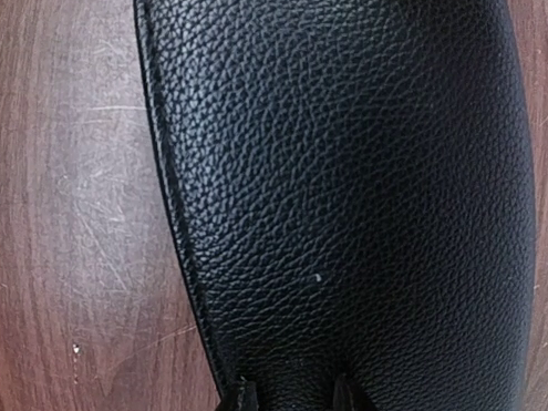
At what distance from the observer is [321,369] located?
0.091 metres

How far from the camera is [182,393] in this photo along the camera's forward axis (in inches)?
4.85

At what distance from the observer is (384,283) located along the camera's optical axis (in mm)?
88

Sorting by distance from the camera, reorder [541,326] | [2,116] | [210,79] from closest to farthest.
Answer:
1. [210,79]
2. [2,116]
3. [541,326]

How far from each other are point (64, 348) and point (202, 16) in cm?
12.1

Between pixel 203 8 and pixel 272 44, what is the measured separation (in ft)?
0.058

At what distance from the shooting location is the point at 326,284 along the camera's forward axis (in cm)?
8.6

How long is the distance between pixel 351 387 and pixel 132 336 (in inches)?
2.98

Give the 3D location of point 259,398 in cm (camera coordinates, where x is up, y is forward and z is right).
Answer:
(-5.2, 9.2, -0.4)

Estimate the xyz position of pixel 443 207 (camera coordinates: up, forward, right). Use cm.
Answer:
(-0.1, 8.6, 4.2)

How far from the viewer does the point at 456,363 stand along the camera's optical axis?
96mm

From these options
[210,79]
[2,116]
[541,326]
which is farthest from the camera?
[541,326]

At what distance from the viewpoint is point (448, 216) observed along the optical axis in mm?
87

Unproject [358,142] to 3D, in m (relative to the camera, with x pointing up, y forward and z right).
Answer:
(0.014, 0.081, 0.019)

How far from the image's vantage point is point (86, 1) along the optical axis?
100 millimetres

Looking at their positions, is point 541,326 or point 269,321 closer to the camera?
point 269,321

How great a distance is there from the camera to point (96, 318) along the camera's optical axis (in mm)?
117

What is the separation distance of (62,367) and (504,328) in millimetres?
155

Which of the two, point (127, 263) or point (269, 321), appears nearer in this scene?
point (269, 321)

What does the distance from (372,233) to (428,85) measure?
0.038 m

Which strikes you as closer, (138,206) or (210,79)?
(210,79)

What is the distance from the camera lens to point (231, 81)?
0.076 meters

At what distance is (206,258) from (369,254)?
38 millimetres
